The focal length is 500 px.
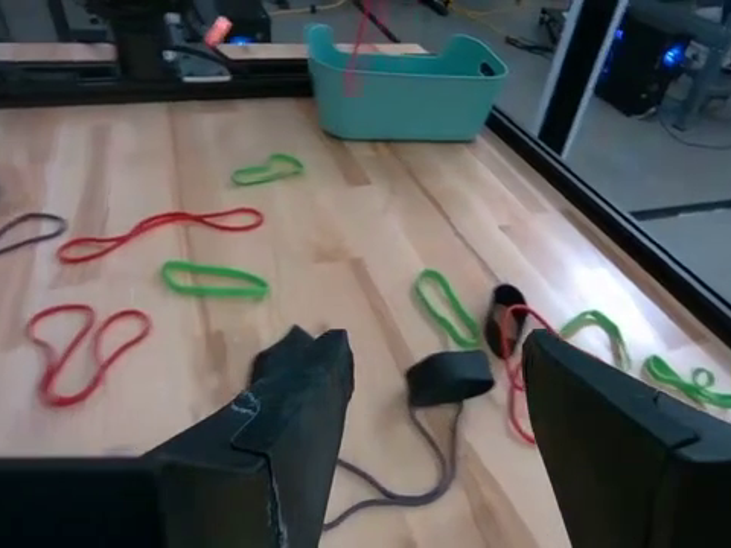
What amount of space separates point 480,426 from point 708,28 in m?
3.208

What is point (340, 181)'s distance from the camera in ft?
1.505

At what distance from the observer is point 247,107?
556mm

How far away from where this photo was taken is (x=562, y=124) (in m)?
1.688

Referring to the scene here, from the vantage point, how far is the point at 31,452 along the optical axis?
0.815 ft

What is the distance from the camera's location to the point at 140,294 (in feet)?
1.091

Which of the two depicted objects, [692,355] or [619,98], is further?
[619,98]

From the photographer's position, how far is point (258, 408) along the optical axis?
0.230ft

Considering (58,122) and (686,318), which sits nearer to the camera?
(686,318)

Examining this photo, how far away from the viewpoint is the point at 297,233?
39.4 cm

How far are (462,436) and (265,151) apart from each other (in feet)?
1.101

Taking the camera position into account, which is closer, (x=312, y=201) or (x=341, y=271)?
(x=341, y=271)

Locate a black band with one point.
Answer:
(448, 375)

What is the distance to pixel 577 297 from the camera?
0.366 meters

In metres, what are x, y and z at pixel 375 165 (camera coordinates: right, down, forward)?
(0.010, -0.107, 0.487)

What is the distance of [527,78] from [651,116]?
0.766 metres

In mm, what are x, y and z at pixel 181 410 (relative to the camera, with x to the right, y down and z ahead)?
(-98, 73, 272)

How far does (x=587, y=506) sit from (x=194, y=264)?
0.324m
